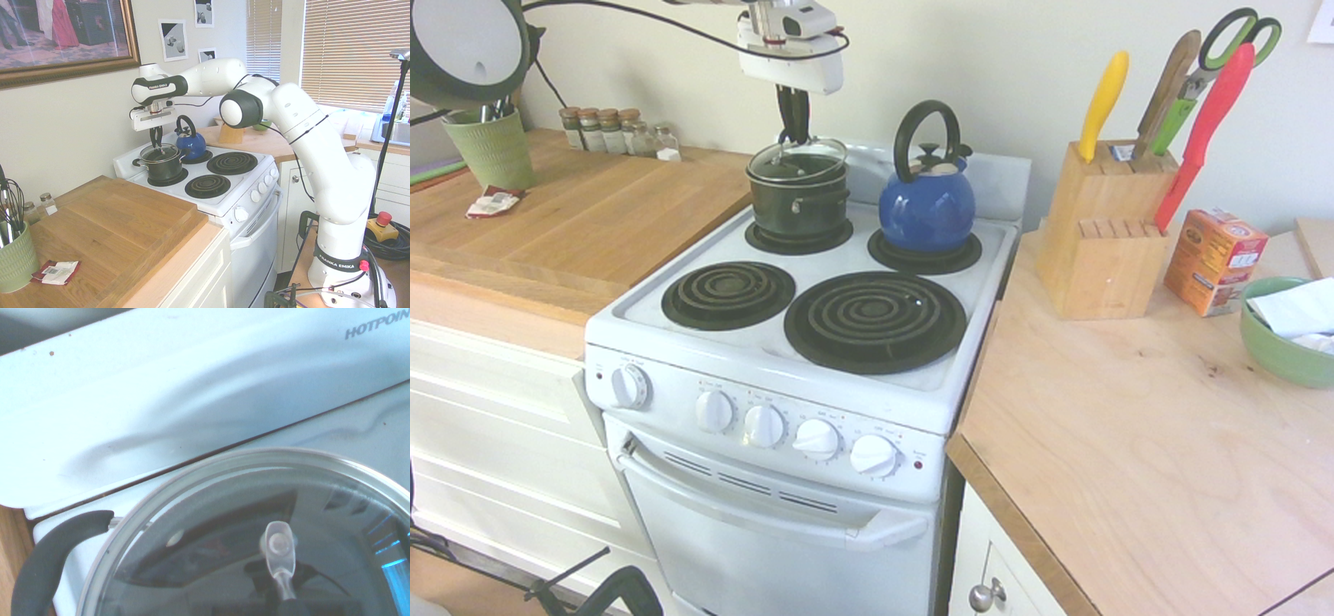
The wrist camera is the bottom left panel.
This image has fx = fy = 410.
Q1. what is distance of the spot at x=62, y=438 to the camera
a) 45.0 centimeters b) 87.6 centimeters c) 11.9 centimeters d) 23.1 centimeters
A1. d

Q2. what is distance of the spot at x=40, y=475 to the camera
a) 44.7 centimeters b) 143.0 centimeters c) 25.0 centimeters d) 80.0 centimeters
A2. c

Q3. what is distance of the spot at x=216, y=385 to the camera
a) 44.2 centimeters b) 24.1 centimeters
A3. b

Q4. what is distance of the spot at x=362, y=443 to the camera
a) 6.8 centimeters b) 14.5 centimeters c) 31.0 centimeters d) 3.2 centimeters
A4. c

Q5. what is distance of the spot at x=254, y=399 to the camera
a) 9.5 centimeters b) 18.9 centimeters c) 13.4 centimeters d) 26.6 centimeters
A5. d

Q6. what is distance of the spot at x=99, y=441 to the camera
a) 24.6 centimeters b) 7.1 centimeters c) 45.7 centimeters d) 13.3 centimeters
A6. a

